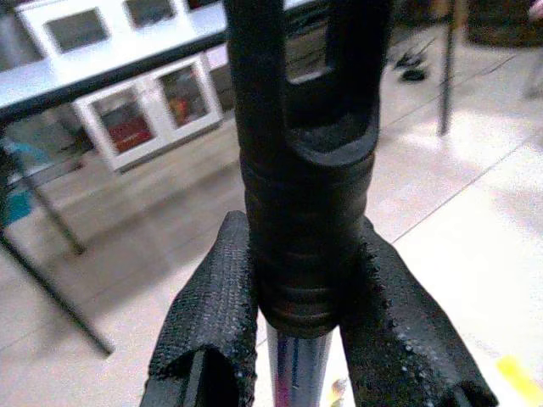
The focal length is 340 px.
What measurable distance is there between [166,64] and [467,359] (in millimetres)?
795

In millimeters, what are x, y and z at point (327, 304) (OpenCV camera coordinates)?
(13, 24, 77)

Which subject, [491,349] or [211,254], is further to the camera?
[491,349]

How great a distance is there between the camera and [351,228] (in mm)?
66

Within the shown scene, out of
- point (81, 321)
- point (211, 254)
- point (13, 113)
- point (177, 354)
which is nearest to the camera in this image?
point (177, 354)

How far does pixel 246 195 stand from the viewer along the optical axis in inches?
2.61

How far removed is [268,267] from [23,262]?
2.975ft

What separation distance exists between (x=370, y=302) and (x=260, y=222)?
2.7cm

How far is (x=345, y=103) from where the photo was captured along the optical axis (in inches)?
2.39

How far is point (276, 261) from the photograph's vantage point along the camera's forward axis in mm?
70

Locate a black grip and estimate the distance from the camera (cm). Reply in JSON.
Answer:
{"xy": [305, 212], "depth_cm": 6.1}

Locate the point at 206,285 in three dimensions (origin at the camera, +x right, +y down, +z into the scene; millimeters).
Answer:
(-12, 17, 65)

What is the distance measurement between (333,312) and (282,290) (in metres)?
0.01

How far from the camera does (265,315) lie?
0.281 ft

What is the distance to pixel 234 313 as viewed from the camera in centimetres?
6.1

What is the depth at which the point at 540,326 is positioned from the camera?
78.0 cm

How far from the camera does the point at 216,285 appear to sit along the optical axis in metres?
0.07

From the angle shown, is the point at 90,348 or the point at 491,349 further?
the point at 90,348
